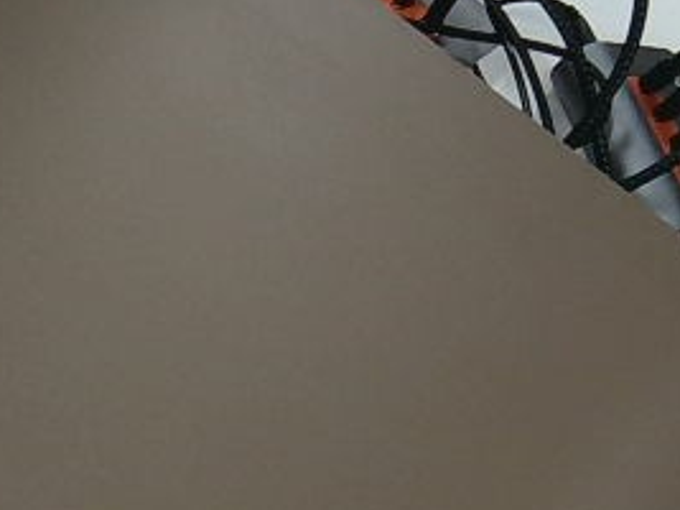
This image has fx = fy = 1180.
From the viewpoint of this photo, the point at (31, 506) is thirty-two centimetres away.
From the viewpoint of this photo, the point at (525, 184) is forty-two centimetres away.
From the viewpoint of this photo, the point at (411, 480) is thirty-five centimetres away.
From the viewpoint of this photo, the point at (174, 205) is thirty-eight centimetres away.
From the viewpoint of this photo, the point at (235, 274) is thirty-seven centimetres away.
